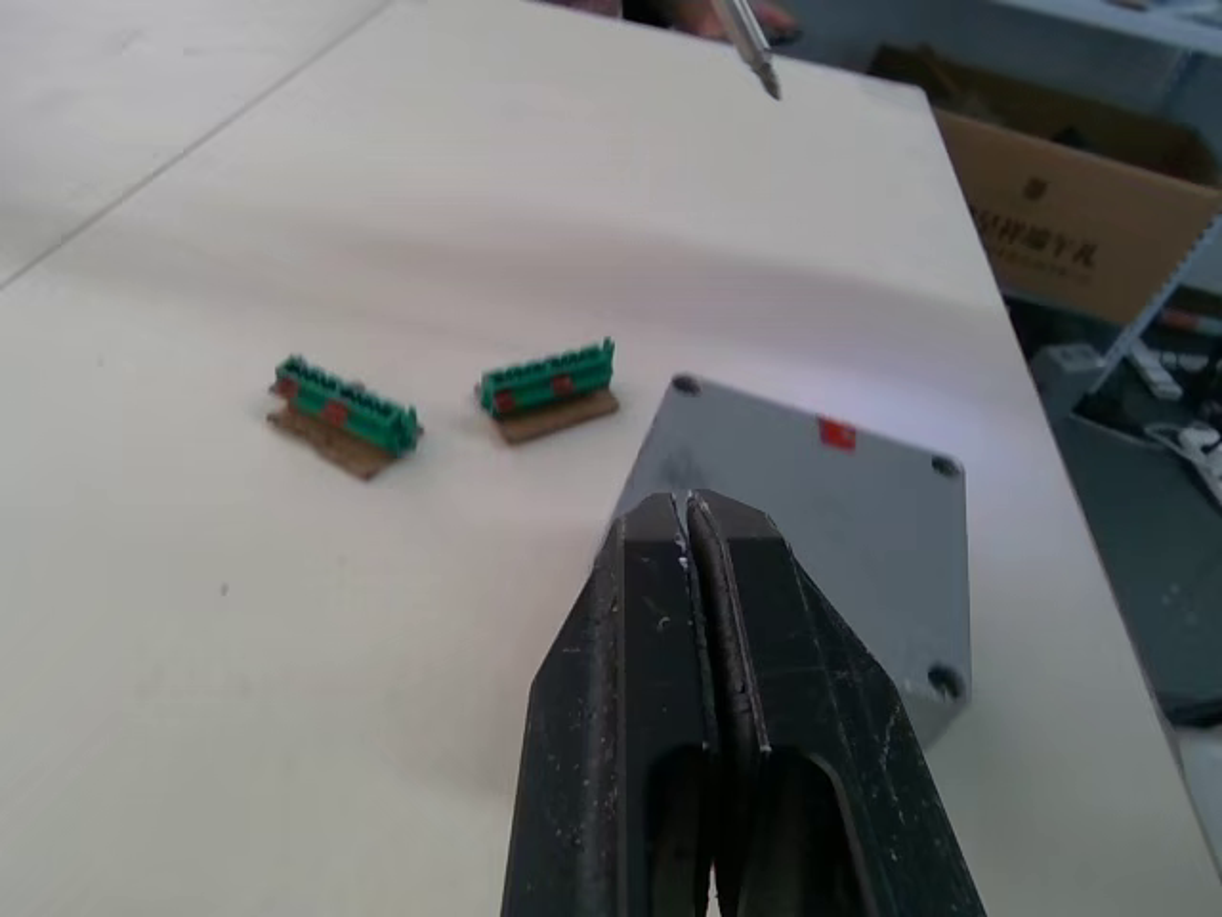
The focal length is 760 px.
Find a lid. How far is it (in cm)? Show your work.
Location: (842, 497)
Opposite edges: (664, 397), (969, 624)
Size in the image = sqrt((969 - 664)^2 + (624 - 397)^2) = 380 px
Real size: about 8.8 cm
Depth = focal length * real size / size in the image = 760 * 8.8 / 380 = 17.6 cm
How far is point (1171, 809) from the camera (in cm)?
20.3
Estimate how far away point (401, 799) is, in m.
0.167
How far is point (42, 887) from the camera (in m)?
0.146
